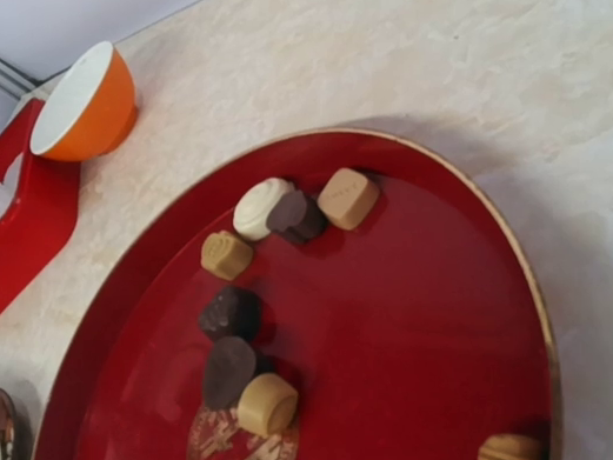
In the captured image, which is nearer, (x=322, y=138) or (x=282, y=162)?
(x=322, y=138)

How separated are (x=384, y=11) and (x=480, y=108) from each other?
120 mm

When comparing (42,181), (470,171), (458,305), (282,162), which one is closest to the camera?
(458,305)

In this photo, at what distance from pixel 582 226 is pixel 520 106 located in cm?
6.9

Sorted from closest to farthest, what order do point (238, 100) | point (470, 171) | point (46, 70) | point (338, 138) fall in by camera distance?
point (470, 171) → point (338, 138) → point (238, 100) → point (46, 70)

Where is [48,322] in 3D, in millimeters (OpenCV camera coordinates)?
(-204, 73, 450)

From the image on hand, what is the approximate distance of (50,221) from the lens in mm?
480

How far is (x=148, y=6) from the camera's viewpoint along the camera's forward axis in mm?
650

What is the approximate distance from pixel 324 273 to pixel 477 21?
15.1 cm

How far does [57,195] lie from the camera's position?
49.5 centimetres

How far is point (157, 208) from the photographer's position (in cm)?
41.6

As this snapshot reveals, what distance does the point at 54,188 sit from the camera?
0.50 metres

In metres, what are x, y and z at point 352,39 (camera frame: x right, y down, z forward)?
(0.028, -0.116, 0.358)

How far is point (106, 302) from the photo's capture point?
35.8 centimetres

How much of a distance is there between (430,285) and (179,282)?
0.557 feet

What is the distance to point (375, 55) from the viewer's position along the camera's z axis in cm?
33.5

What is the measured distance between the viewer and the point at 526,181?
0.23 m

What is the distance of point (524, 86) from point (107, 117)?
1.133 feet

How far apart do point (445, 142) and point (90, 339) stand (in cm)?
24.0

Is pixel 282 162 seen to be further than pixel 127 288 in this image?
No

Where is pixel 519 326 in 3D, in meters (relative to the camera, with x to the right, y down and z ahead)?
(0.074, 0.033, 0.200)

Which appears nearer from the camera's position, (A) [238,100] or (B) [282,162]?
(B) [282,162]

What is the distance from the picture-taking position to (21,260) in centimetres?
49.1
